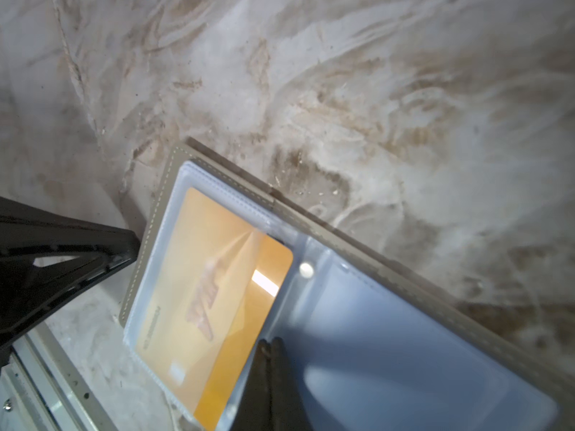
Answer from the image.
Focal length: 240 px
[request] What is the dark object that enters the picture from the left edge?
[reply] It is a black gripper finger with an opening in it.
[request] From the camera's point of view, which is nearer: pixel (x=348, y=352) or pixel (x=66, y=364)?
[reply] pixel (x=348, y=352)
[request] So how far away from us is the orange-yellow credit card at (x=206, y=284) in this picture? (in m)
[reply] around 0.102 meters
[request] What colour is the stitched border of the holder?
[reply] Greyish brown
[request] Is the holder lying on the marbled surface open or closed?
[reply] The holder is open, with its inner side facing up.
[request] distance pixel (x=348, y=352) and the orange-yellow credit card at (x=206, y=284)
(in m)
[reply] around 0.060 meters
